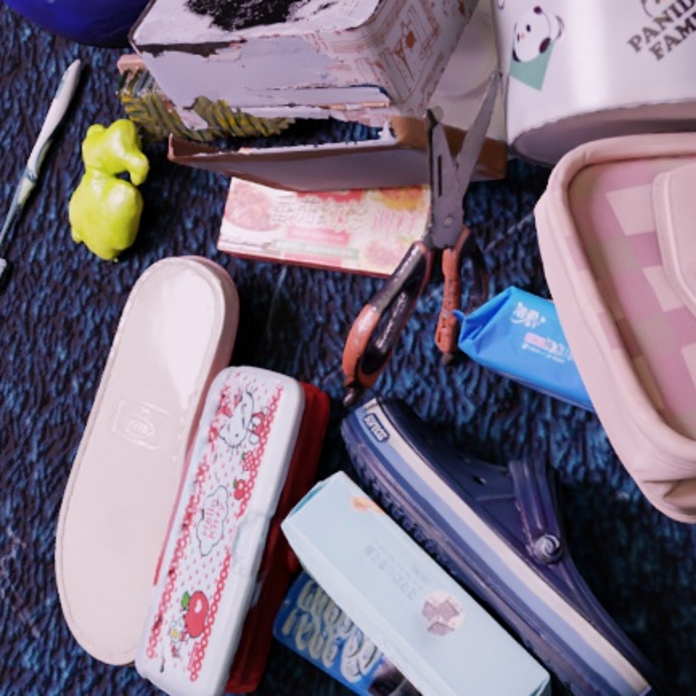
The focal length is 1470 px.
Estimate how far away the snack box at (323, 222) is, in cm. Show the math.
Edges: (220, 226), (424, 229)
Actual size across the line of sight ≈ 13.7 cm
Apparent size = √((424 − 220)² + (229 − 226)²) = 204 px
Distance from the camera = focal length × actual size ÷ apparent size = 1470 × 13.7 ÷ 204 = 98.7 cm
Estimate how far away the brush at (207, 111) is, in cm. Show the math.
Edges: (116, 62), (284, 132)
Actual size across the line of sight ≈ 12.9 cm
Apparent size = √((284 − 116)² + (132 − 62)²) = 182 px
Distance from the camera = focal length × actual size ÷ apparent size = 1470 × 12.9 ÷ 182 = 104.2 cm
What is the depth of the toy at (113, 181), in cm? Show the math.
Edges: (126, 118), (97, 256)
Actual size across the line of sight ≈ 10.1 cm
Apparent size = √((126 − 97)² + (256 − 118)²) = 141 px
Distance from the camera = focal length × actual size ÷ apparent size = 1470 × 10.1 ÷ 141 = 105.3 cm
